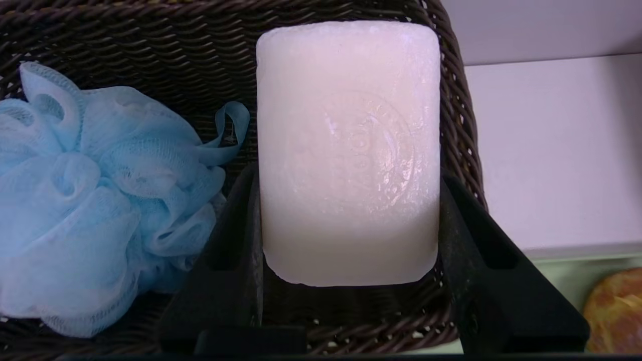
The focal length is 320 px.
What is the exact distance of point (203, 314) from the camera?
0.236ft

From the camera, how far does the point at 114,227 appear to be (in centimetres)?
14.6

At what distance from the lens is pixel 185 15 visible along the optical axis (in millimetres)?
181

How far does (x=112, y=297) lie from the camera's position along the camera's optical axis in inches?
5.81

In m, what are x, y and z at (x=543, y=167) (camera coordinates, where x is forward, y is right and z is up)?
(0.268, 0.186, 0.012)

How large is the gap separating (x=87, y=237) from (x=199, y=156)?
0.246ft

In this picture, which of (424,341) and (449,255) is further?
(424,341)

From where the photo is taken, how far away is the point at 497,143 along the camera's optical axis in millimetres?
274

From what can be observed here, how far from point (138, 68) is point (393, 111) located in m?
0.192

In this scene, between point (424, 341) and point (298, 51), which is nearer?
point (298, 51)

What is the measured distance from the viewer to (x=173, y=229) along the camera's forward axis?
0.168 meters

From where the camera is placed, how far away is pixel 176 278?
185 millimetres

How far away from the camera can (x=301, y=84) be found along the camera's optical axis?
103 mm

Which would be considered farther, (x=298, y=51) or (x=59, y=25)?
(x=59, y=25)

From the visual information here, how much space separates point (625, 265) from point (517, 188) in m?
0.094

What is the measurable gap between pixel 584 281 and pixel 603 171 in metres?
0.093

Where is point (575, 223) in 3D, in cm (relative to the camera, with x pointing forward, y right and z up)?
(25.5, 20.3, -3.3)
